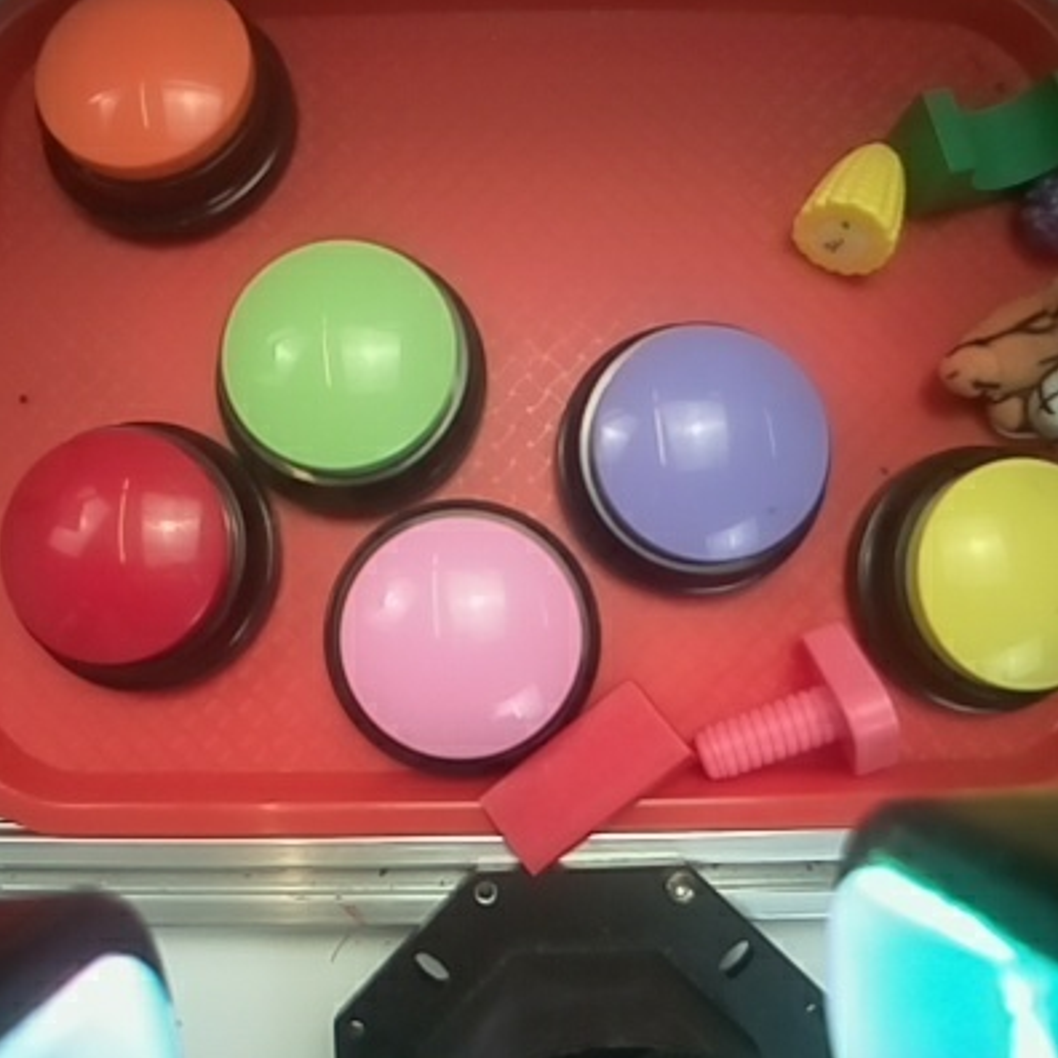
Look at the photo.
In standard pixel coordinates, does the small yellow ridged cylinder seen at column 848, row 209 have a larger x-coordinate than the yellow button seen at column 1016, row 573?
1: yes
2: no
2
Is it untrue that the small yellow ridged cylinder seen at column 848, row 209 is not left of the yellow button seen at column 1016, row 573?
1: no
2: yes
2
